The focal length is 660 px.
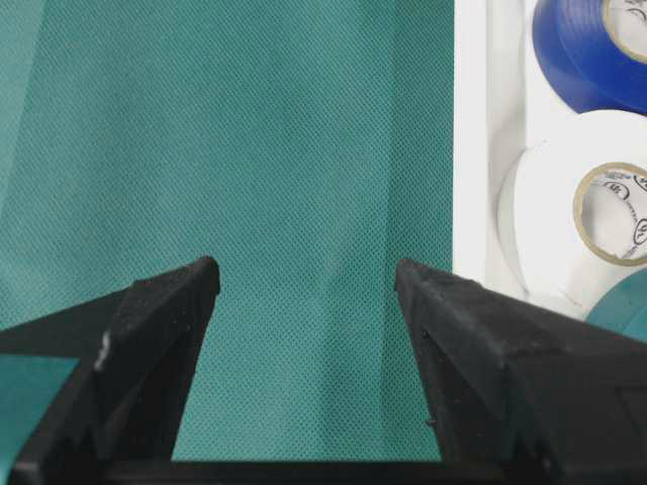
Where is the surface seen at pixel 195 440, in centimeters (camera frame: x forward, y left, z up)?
(21.5, 4.1, -6.2)

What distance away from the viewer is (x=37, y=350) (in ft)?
0.30

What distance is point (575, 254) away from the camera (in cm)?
22.2

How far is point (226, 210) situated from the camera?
0.23m

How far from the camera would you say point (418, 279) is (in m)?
0.14

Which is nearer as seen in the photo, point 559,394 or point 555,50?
point 559,394

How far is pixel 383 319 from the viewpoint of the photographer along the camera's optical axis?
23.1 centimetres

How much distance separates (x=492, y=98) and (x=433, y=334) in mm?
151

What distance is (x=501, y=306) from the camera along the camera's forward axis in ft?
0.37

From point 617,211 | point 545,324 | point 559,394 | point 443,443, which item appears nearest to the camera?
point 559,394

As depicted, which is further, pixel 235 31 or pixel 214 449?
pixel 235 31

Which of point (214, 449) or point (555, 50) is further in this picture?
point (555, 50)

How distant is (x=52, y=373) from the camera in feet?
0.27

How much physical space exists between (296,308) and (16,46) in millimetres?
136

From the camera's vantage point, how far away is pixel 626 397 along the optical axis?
3.15 inches

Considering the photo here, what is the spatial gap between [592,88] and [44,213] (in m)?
0.20

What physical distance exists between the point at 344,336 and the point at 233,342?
0.126 ft

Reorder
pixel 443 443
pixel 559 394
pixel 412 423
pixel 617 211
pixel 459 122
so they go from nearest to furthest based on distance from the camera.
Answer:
pixel 559 394 < pixel 443 443 < pixel 459 122 < pixel 412 423 < pixel 617 211

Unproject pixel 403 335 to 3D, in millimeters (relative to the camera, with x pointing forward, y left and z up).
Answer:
(231, -30, -29)

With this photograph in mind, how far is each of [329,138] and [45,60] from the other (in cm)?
10.5

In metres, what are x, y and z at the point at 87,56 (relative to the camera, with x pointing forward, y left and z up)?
(0.236, 0.083, 0.071)

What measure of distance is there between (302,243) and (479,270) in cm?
6.5

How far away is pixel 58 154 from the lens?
0.746 ft
